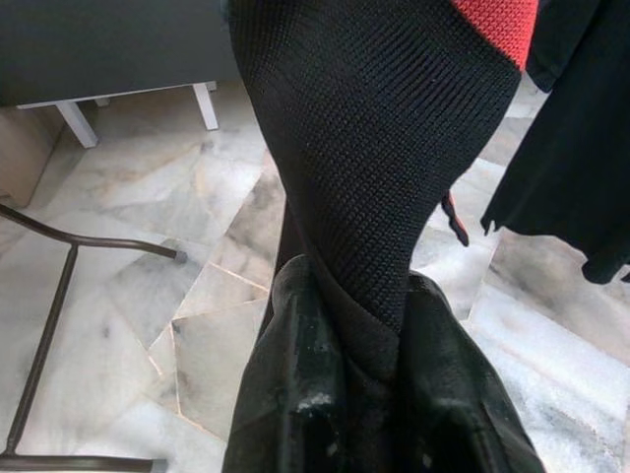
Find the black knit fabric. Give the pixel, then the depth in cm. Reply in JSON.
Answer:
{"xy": [373, 197], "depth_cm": 6.2}

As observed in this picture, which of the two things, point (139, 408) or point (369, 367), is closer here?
point (369, 367)

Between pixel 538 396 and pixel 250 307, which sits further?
pixel 250 307

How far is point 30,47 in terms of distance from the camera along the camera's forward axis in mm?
987

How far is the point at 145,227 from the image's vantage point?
1092 mm

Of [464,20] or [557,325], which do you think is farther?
[557,325]

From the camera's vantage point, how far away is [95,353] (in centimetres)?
87.9

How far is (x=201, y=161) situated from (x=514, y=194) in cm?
89.9

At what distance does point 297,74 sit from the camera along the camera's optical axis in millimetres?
68

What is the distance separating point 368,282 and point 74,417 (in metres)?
0.95

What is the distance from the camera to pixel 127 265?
1015 millimetres

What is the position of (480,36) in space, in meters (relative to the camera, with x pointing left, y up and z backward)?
(-0.026, 0.032, -0.064)

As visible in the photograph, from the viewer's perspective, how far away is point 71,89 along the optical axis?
3.591ft

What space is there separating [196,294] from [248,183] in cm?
37.6

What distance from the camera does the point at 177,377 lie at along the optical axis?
83.7 centimetres

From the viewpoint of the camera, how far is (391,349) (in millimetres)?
62

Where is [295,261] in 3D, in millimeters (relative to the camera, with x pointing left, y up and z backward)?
(4, -5, -76)

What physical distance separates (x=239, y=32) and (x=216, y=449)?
32.42 inches
